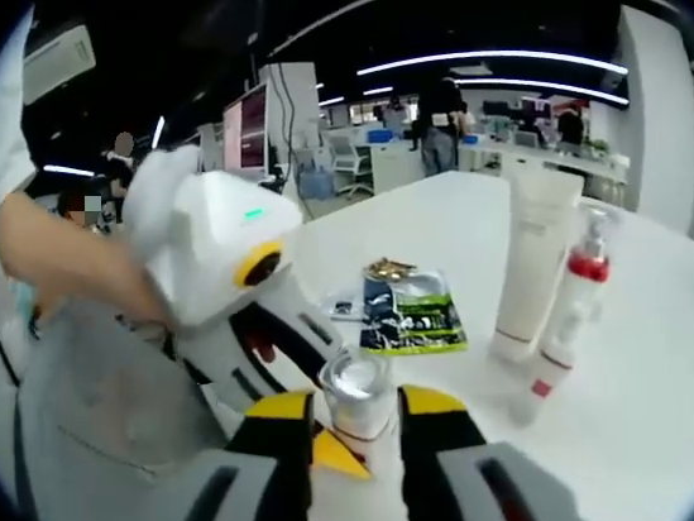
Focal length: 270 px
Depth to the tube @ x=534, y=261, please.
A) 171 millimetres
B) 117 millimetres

A

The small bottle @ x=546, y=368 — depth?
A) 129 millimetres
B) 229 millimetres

A

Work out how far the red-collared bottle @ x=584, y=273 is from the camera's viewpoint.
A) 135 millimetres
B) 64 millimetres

A

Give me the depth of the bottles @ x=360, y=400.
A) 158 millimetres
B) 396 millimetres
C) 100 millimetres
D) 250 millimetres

C

